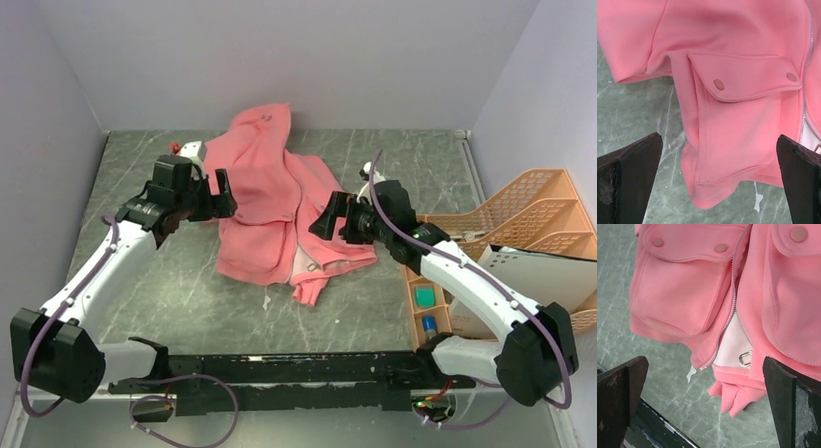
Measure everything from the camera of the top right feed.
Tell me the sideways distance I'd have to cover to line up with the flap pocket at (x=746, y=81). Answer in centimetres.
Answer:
Maybe 3.2 centimetres right.
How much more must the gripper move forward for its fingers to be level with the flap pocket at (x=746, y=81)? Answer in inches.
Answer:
5.1 inches more.
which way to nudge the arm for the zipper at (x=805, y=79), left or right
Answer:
Easy: right.
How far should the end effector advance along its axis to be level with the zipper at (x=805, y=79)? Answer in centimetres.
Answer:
Around 16.2 centimetres forward.
